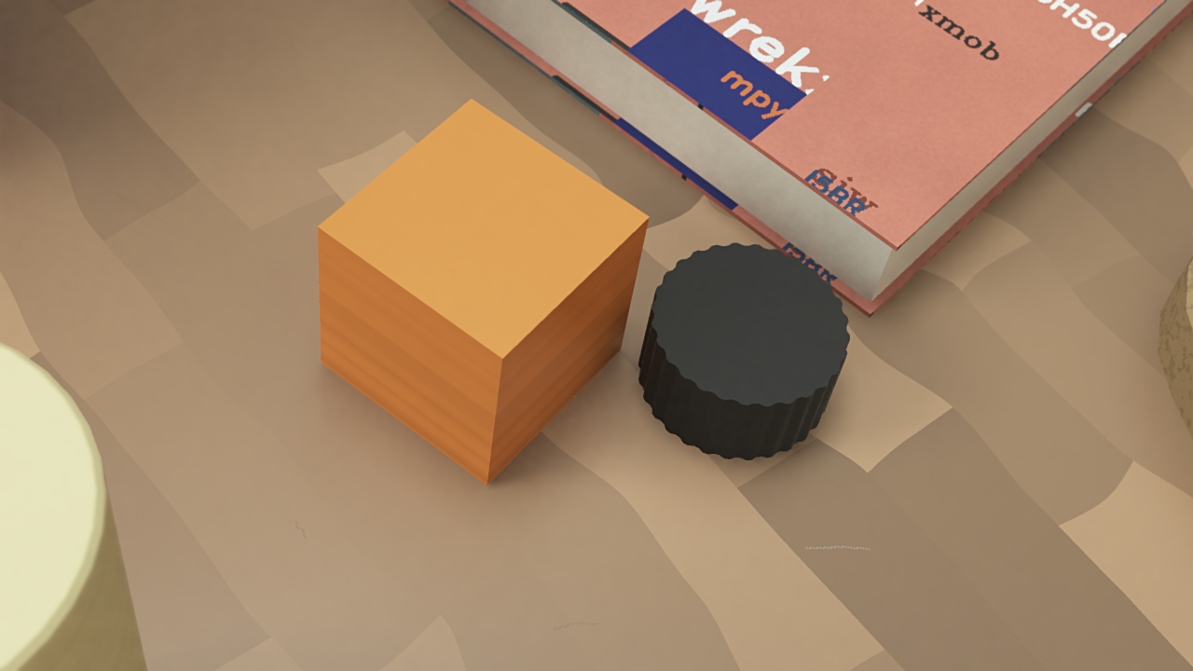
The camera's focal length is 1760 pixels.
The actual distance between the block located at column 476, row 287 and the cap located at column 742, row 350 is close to 4.5cm.
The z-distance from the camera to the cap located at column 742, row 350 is 26.6cm.
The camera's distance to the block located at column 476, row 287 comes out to 24.4cm.
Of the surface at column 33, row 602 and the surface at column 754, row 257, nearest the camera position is the surface at column 33, row 602.
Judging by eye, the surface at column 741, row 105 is 29.0cm from the camera.
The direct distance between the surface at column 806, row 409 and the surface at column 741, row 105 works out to 5.5cm.
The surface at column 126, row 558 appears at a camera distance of 25.1cm.
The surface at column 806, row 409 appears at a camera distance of 26.6cm.
